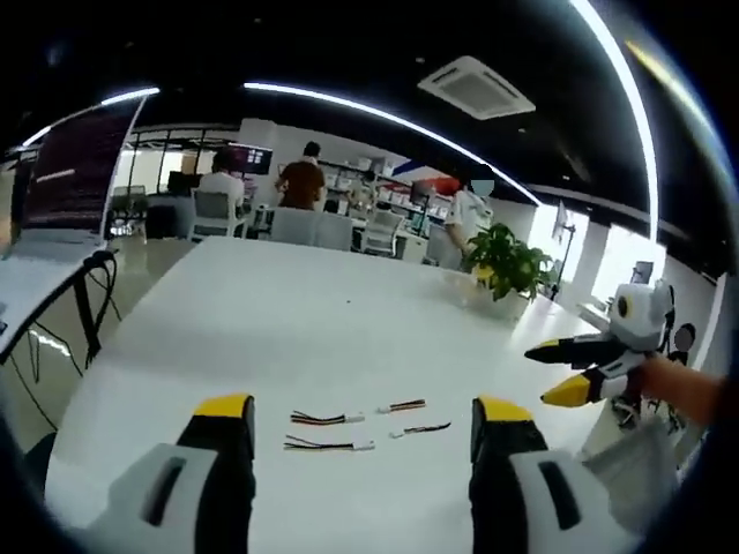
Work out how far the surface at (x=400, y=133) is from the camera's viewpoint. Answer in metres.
about 4.952 m

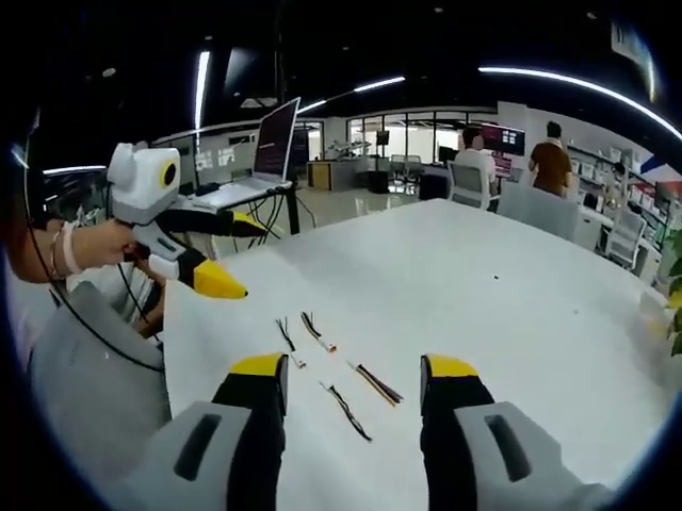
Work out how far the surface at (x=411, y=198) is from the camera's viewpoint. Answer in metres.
about 4.348 m

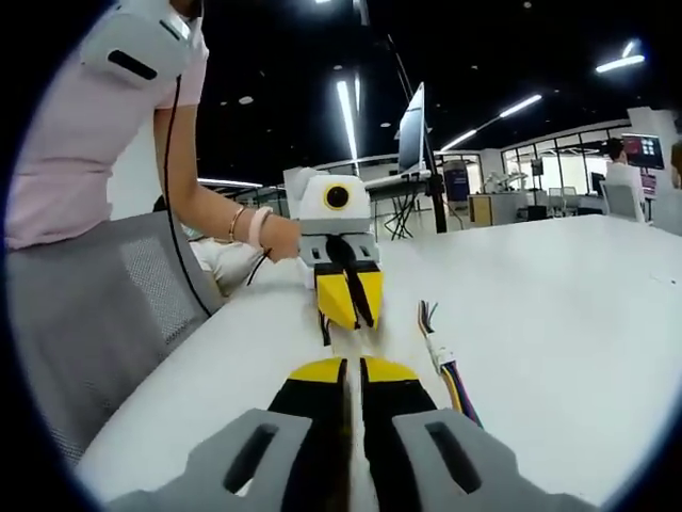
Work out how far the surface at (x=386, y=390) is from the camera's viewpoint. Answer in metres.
about 0.075 m

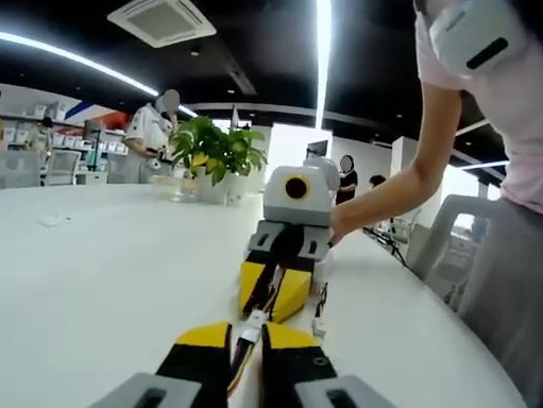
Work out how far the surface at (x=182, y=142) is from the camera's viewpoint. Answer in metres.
about 0.757 m

